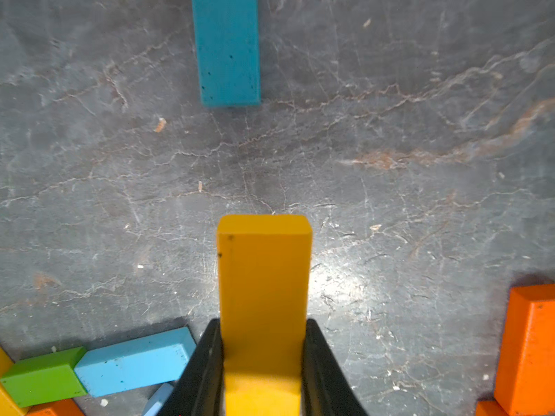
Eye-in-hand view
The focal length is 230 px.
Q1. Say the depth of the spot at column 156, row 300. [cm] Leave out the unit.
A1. 16.2

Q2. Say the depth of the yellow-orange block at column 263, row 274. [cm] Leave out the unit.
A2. 7.0

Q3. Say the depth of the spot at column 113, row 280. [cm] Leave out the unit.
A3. 15.6

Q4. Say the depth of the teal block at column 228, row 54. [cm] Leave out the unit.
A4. 10.6

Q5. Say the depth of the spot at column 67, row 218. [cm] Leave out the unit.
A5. 14.2

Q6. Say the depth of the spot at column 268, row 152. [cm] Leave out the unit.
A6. 13.3

